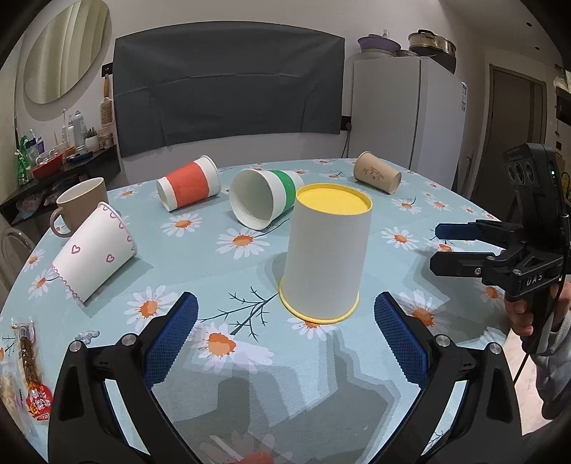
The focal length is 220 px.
Q1. What depth does the camera see the yellow-rimmed cup at pixel 327,250 at? Give it in cm. Roughly is fine. Say it as you would aloud.
A1. fourteen centimetres

Q2. What depth does the camera see pixel 358,111 at? Give it in cm. Roughly is fine. Say it as you would aloud.
A2. one hundred four centimetres

Q3. What depth does the camera see pixel 275,393 at? Give it in cm. Roughly is fine. Say it as you would aloud.
A3. eleven centimetres

Q4. What depth does the camera see pixel 415,165 at? Give it in cm. Roughly is fine. Say it as you would aloud.
A4. eighty-one centimetres

Q5. What depth does the camera see the worktop at pixel 321,374 at? Give it in cm. Roughly is fine. Say it as you would aloud.
A5. twelve centimetres

